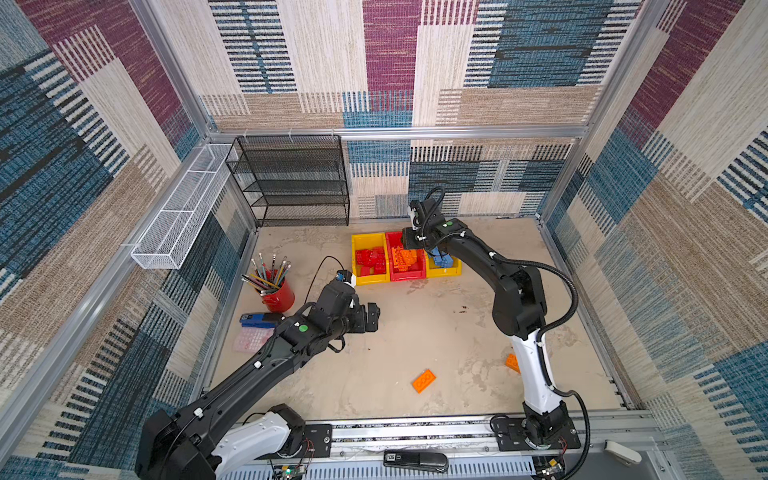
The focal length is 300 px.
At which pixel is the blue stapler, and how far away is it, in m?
(253, 320), 0.924 m
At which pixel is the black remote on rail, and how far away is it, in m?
(415, 460), 0.677 m
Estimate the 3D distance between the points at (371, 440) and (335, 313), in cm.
39.5
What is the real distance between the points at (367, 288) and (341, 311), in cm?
42.8
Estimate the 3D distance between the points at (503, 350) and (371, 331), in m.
0.436
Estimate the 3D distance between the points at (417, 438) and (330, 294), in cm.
46.5
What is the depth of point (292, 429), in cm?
63.5
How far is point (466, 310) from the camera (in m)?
0.977
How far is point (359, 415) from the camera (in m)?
0.790
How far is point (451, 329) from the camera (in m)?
0.937
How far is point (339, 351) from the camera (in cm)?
65.8
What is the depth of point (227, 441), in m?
0.506
